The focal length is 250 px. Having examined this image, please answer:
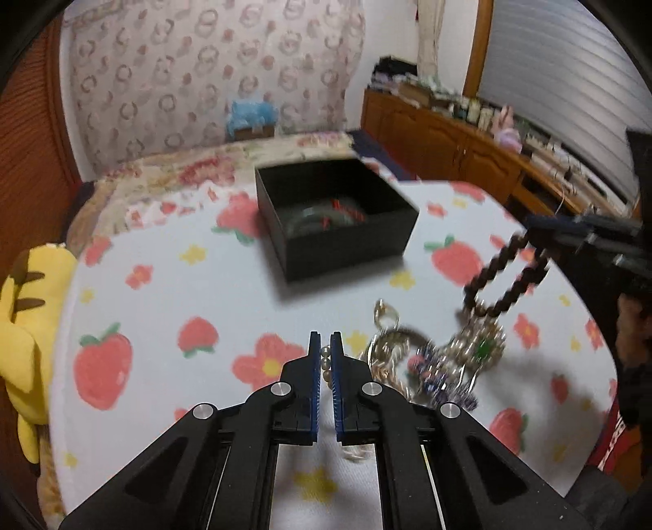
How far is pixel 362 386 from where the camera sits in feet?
0.257

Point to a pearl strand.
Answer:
(325,363)

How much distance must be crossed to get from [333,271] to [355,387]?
0.513 feet

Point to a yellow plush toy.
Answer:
[25,326]

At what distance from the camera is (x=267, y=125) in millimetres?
1567

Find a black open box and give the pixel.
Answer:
(346,248)

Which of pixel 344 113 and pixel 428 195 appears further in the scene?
pixel 344 113

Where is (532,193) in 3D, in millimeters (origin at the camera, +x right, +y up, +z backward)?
(1038, 421, -885)

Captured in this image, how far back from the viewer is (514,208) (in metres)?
1.067

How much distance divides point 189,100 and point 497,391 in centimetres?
212.7

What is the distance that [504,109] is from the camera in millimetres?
956

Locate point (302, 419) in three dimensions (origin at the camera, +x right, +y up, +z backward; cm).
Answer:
(-0.7, -4.4, -6.9)

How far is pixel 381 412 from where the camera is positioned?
67mm

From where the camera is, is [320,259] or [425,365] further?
[320,259]

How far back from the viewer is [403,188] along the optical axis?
35.5 centimetres

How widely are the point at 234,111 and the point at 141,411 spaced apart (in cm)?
203.6

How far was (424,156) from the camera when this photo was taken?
1469 millimetres

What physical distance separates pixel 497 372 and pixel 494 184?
1297 millimetres

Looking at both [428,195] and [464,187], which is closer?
[428,195]

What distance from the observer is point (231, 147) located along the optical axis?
1075 mm
